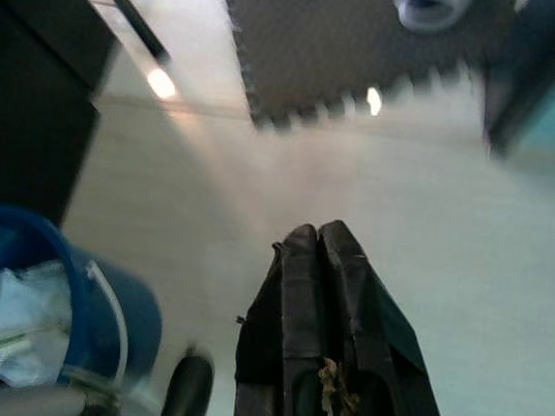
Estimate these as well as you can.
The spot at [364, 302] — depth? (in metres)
0.073 metres.

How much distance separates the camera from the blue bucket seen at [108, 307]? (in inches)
Its depth is about 20.4 inches.

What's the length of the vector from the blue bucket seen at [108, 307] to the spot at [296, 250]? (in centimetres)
Roughly 49.3 centimetres.

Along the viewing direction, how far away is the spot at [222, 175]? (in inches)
It's 31.0 inches away.

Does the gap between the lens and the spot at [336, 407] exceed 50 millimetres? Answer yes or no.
Yes.

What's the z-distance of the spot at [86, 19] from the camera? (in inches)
Estimated at 31.7 inches.

